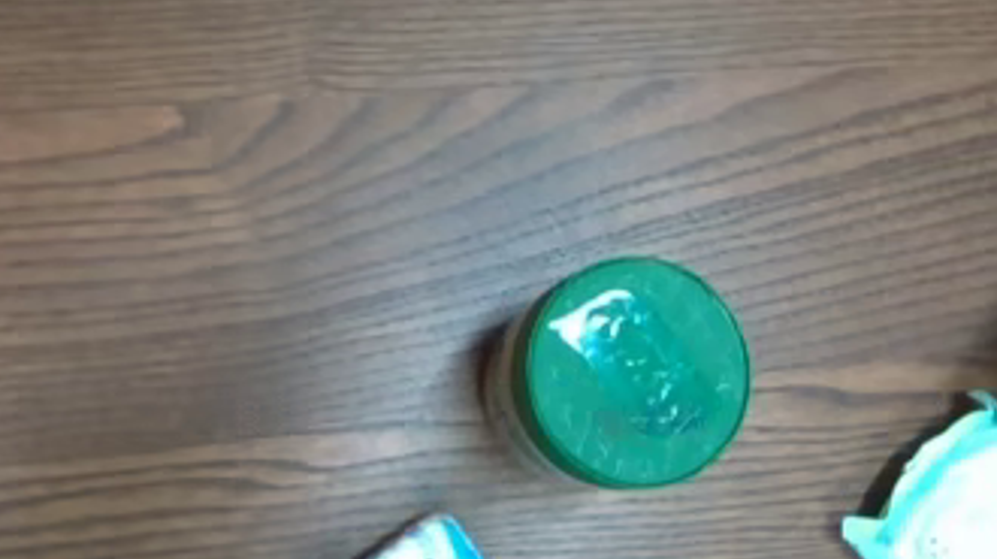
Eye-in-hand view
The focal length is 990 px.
Is the jar at 617,364's width bigger than 1 inch? Yes.
Which is farther from the spot the photo was taken from, the jar at 617,364 or the packet at 980,542? packet
